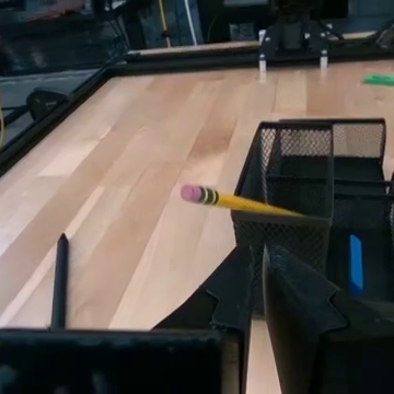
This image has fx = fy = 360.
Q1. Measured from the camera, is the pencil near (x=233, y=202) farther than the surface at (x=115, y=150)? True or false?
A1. false

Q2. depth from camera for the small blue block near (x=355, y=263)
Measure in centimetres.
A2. approximately 24 cm

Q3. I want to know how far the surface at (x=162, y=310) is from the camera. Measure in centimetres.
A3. approximately 27 cm

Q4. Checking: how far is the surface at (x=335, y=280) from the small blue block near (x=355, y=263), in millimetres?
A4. approximately 21 mm

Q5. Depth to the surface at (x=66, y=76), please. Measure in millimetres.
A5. approximately 3675 mm

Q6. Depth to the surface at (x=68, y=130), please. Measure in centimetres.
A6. approximately 57 cm

